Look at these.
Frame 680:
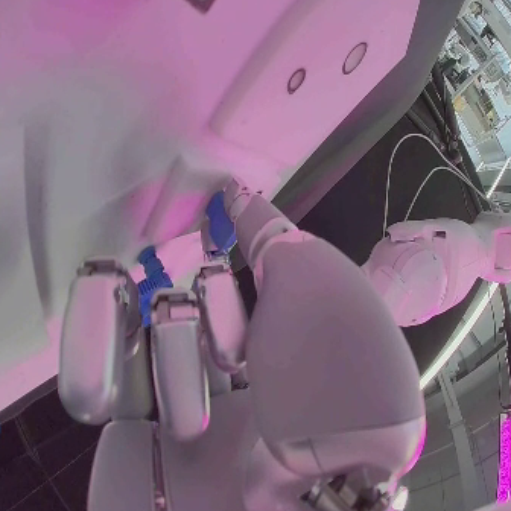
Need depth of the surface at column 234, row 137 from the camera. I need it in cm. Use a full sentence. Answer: The surface at column 234, row 137 lies at roughly 9.9 centimetres from the camera.
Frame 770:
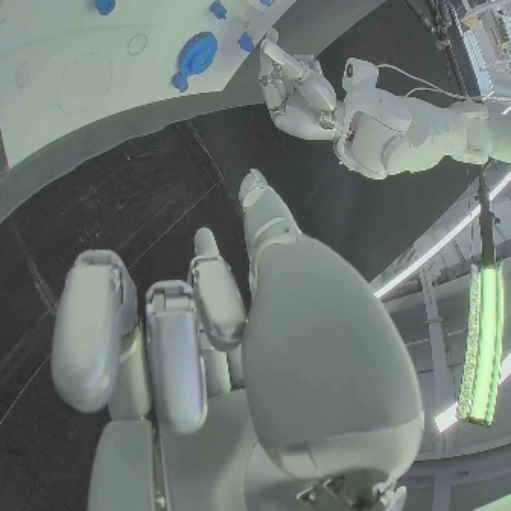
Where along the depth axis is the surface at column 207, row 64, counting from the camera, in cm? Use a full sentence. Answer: The distance from the camera to the surface at column 207, row 64 comes out to 24.8 centimetres.
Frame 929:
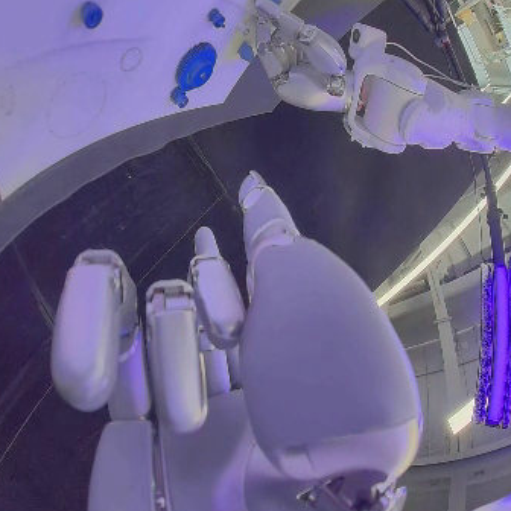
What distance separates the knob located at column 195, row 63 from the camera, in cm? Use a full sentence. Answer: The knob located at column 195, row 63 appears at a camera distance of 20.8 centimetres.
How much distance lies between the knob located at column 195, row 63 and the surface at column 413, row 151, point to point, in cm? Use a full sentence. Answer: Measured point to point, the knob located at column 195, row 63 and the surface at column 413, row 151 are 117.9 centimetres apart.
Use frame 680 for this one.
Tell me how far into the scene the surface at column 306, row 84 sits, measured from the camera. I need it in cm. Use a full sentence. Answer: The estimated depth of the surface at column 306, row 84 from the camera is 9.8 centimetres.
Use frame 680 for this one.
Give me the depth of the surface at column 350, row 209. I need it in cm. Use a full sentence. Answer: The surface at column 350, row 209 has a depth from the camera of 62.0 centimetres.
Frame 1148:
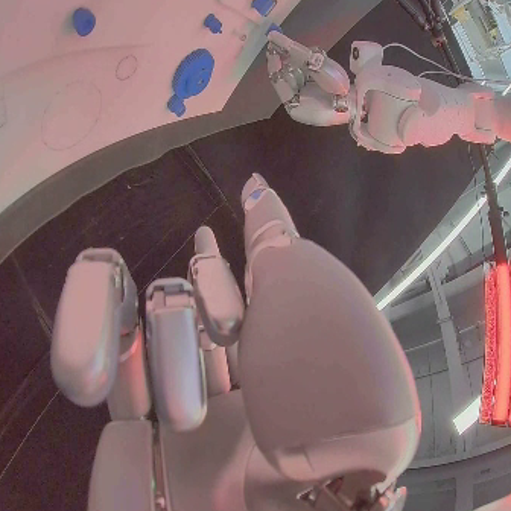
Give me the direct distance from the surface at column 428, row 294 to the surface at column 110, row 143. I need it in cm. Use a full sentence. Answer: Between the surface at column 428, row 294 and the surface at column 110, row 143, the distance is 352.9 centimetres.
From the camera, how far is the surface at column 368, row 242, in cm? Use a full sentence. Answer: The range from the camera to the surface at column 368, row 242 is 111.2 centimetres.
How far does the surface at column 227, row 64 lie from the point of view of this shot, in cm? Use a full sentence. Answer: The surface at column 227, row 64 sits 27.4 centimetres from the camera.
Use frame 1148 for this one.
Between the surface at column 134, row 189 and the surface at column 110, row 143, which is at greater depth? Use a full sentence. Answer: Comparing the surface at column 134, row 189 with the surface at column 110, row 143, the object at greater depth is the surface at column 134, row 189.
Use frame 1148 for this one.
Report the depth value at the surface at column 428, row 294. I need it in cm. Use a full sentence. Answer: The z-distance from the camera to the surface at column 428, row 294 is 236.2 centimetres.
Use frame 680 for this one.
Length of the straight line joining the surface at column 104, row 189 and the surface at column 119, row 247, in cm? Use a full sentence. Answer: The direct distance between the surface at column 104, row 189 and the surface at column 119, row 247 works out to 4.2 centimetres.
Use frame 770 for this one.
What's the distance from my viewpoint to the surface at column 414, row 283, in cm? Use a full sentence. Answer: From where the picture was taken, the surface at column 414, row 283 is about 263.8 centimetres away.
